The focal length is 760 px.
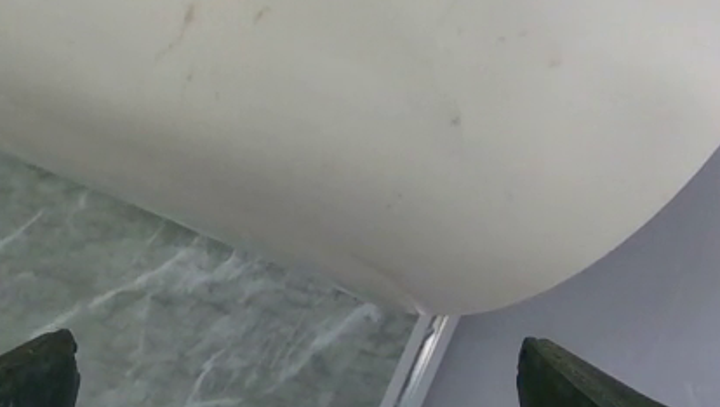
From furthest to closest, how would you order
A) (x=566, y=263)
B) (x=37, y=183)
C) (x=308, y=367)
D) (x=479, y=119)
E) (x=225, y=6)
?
(x=308, y=367) → (x=37, y=183) → (x=566, y=263) → (x=479, y=119) → (x=225, y=6)

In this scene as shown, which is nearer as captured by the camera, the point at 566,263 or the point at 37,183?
the point at 566,263

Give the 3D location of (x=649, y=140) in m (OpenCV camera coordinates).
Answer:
(0.060, -0.013, 0.163)

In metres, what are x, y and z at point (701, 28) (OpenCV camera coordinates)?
(0.068, -0.035, 0.157)

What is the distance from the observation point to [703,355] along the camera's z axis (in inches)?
13.65

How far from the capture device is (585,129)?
0.158 meters

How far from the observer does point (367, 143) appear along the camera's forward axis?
15.1cm

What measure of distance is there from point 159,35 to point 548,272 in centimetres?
10.3

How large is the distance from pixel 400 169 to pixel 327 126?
0.73 inches

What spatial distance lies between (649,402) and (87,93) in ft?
0.364

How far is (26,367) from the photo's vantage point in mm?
120

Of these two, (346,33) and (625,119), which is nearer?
(346,33)

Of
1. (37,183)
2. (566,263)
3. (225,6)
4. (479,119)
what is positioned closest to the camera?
(225,6)

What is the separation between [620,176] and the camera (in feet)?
0.541

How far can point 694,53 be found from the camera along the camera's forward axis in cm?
15.8

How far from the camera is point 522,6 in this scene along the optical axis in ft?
0.470

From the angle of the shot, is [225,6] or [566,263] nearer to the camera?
[225,6]

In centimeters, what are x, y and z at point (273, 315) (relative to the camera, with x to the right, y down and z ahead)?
(-4.5, 5.9, 38.8)

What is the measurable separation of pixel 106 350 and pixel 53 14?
9.89 inches

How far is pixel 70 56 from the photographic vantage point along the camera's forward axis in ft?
0.446

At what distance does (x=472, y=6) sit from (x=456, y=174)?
35 mm

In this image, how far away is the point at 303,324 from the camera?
15.60 inches
